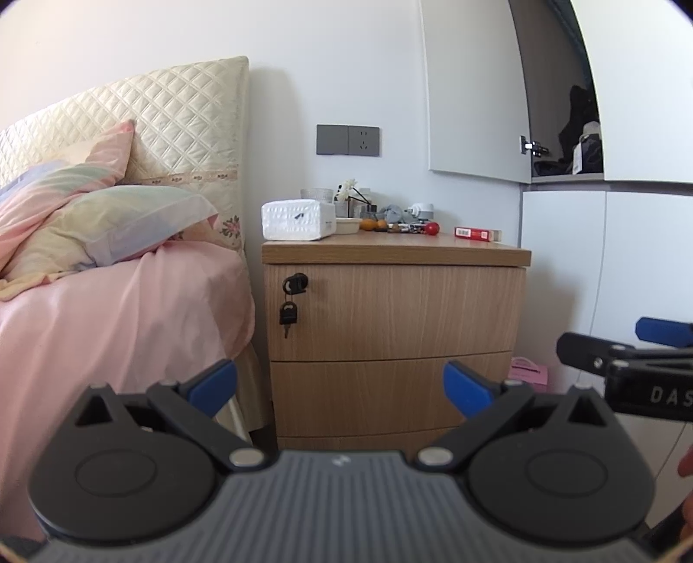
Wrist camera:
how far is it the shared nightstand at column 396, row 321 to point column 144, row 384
I'd say 33 cm.
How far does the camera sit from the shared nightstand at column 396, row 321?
Approximately 45 cm.
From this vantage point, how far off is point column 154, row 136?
Close to 62 cm.
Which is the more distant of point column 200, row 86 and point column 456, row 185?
Point column 456, row 185, it's more distant.
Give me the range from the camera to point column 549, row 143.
That's 82 cm.
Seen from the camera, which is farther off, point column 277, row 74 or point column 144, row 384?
Point column 277, row 74 is more distant.
